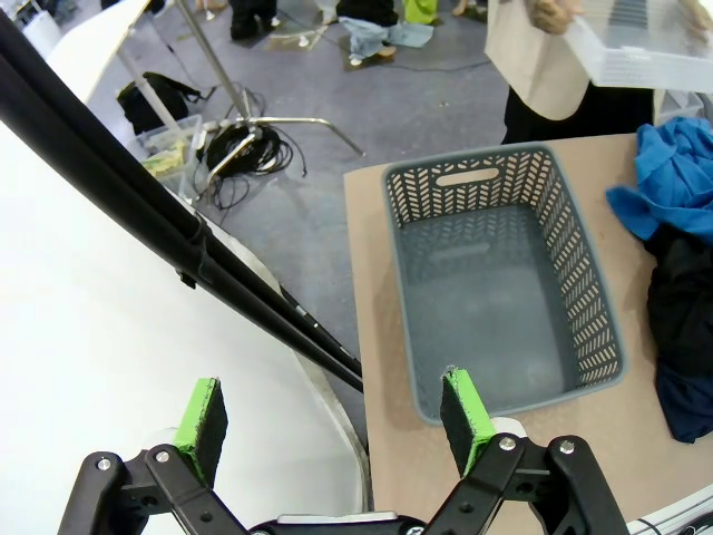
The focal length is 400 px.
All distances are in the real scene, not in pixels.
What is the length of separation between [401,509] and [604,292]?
34.1 centimetres

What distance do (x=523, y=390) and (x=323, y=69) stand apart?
6.857 ft

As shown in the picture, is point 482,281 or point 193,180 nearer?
point 482,281

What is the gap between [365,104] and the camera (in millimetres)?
1889

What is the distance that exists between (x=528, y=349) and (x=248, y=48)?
8.523ft

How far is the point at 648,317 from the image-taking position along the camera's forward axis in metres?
0.44

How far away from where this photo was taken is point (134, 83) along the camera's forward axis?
1.79 meters

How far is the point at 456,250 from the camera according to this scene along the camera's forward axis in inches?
21.62

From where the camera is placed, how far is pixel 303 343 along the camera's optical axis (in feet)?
1.93

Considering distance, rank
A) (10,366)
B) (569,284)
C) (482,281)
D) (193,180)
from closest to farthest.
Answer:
(10,366), (569,284), (482,281), (193,180)

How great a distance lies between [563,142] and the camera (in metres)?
0.59

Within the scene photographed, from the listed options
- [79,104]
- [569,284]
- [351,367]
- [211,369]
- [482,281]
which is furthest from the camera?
[351,367]

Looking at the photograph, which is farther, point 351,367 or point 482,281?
point 351,367

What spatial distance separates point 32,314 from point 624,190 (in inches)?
30.44

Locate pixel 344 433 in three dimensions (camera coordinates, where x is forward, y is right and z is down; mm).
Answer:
(1242, -36, 524)

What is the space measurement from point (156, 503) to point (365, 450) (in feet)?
4.18

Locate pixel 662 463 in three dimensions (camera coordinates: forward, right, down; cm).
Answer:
(37.4, 39.9, 25.0)

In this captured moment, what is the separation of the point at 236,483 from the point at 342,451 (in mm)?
627

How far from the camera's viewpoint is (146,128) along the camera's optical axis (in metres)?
2.04

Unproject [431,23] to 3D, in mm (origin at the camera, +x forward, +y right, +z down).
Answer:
(2097, 456, -1482)

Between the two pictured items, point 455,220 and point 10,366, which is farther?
point 455,220

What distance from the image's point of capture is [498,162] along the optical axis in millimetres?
477

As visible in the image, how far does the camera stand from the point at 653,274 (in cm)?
44.4
